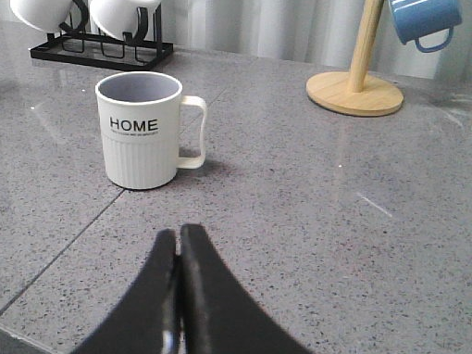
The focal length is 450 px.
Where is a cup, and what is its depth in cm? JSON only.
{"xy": [131, 91], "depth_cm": 46.2}
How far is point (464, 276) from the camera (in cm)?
35.2
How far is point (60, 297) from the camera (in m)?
0.335
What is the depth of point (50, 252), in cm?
37.6
